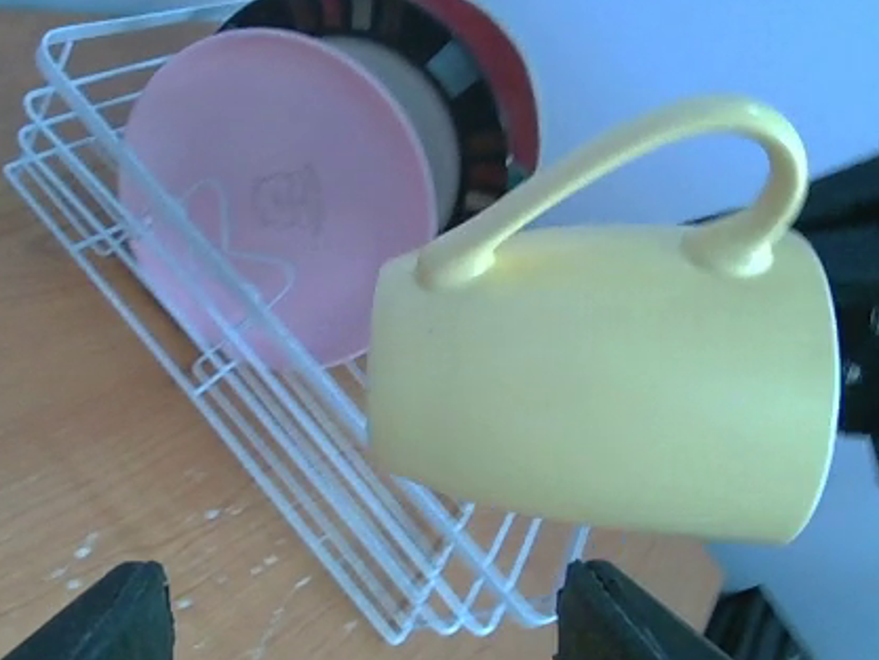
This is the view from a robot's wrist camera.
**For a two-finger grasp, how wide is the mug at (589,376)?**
10.4 centimeters.

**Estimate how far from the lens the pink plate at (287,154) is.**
47.8 centimeters.

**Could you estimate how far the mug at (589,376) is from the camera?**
18.6 centimeters.

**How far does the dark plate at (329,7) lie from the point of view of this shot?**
49.1 centimeters.

